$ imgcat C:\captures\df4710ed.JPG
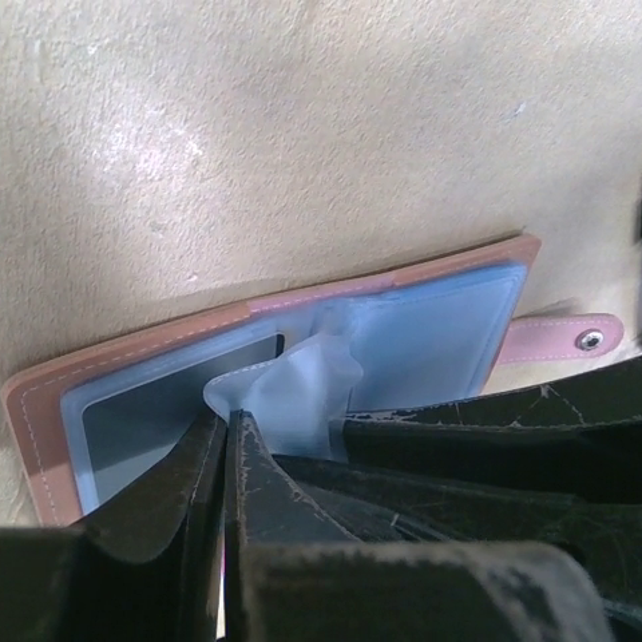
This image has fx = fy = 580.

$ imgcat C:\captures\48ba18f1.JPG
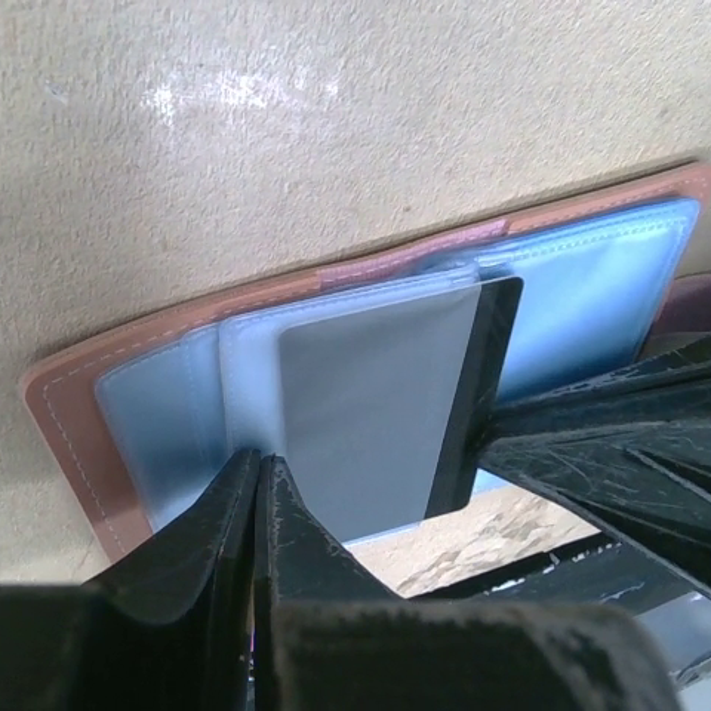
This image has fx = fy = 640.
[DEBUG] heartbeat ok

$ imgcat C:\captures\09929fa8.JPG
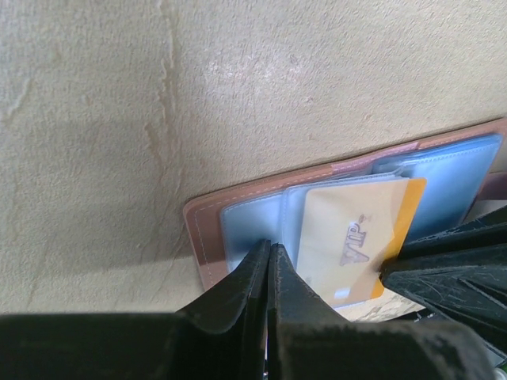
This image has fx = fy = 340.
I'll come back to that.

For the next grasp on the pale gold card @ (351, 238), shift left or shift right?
right

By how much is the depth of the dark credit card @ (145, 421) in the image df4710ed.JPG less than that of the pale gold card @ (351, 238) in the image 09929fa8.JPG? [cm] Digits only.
2.1

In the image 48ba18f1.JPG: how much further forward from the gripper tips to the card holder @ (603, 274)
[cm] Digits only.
3.4

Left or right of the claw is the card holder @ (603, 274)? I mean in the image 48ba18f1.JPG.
right

